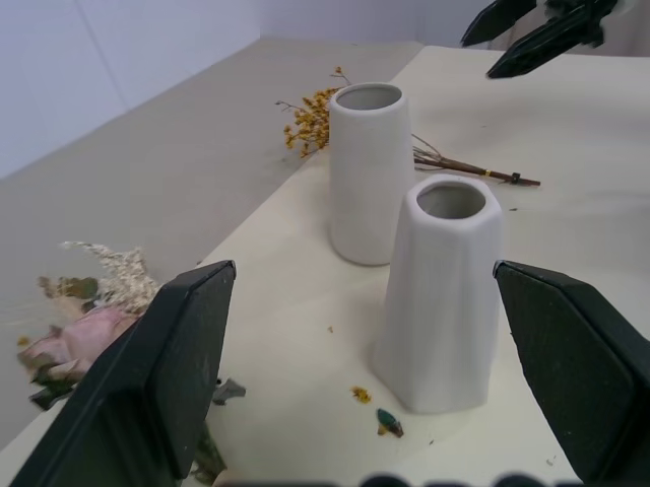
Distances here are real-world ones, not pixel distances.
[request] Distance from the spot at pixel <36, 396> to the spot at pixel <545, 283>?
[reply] ~11 in
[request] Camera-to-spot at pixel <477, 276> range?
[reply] ~7 in
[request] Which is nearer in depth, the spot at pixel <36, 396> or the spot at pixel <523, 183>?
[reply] the spot at pixel <36, 396>
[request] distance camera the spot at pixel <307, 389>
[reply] ~11 in
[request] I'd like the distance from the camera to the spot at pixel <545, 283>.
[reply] ~3 in
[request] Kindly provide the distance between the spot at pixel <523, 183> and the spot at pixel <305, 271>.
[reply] ~9 in
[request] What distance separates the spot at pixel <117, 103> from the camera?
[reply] ~26 in
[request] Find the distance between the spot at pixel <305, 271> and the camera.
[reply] ~14 in
